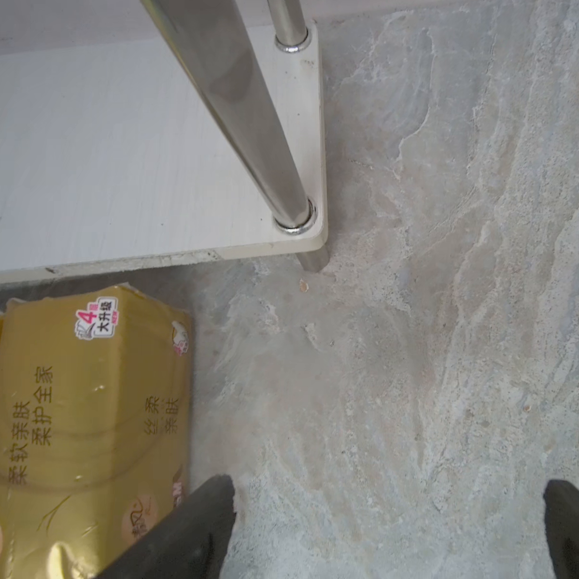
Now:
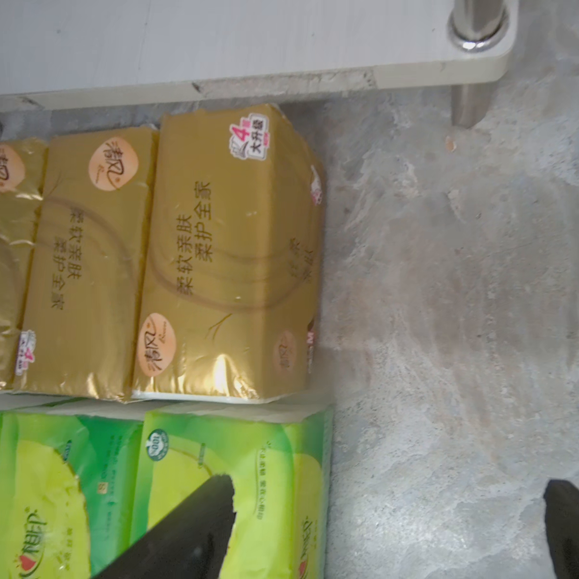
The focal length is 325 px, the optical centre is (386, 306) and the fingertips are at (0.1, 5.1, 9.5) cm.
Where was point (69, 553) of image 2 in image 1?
out of view
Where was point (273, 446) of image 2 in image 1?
out of view
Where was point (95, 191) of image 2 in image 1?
out of view
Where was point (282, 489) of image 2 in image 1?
out of view
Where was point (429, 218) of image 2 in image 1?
[291, 350]
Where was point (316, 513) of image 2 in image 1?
out of view
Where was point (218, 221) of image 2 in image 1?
[59, 403]
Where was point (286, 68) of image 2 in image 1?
[137, 252]
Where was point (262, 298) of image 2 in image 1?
[107, 470]
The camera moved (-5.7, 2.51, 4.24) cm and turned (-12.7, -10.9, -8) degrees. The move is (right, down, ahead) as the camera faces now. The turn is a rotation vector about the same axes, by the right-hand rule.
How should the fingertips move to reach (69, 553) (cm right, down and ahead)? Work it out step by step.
Same point in image 1: out of view, so can't triangulate
Estimated depth ≈ 18.6 cm
Right of the camera ≈ -18.2 cm
Down from the camera ≈ 13.2 cm
Offset = (right, down, depth) - fingertips = (-18.2, 13.2, 18.6) - (0.1, 5.1, 9.5) = (-18.3, 8.1, 9.1) cm
Between the fingers? no
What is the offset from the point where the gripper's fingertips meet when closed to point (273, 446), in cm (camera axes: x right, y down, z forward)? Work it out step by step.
Same point in image 1: out of view, so can't triangulate
Estimated depth ≈ 17.0 cm
Right of the camera ≈ -5.9 cm
Down from the camera ≈ 6.8 cm
Offset = (right, down, depth) - fingertips = (-5.9, 6.8, 17.0) - (0.1, 5.1, 9.5) = (-6.0, 1.7, 7.5) cm
Between the fingers? no
